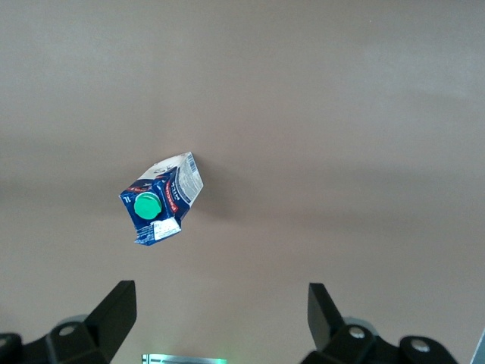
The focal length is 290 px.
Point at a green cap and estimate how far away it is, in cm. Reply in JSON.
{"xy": [147, 202], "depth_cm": 35.6}
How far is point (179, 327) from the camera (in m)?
0.652
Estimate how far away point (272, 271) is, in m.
0.609
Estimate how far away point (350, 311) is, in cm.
63.8
